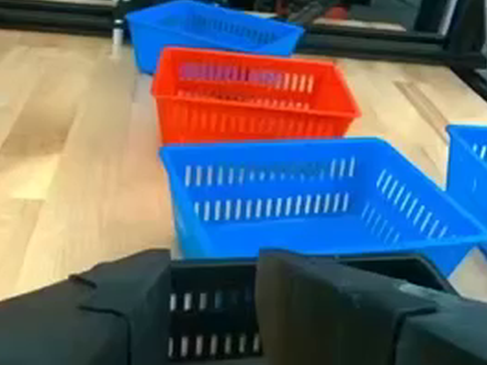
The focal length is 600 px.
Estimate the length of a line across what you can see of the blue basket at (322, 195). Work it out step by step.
Real size: about 16.5 cm
Opposite edges: (171, 190), (462, 209)
Size in pixels = sqrt((462 - 171)^2 + (209 - 190)^2) = 292 px
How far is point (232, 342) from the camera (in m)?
0.296
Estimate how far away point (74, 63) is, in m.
0.703
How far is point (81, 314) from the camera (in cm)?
6.0
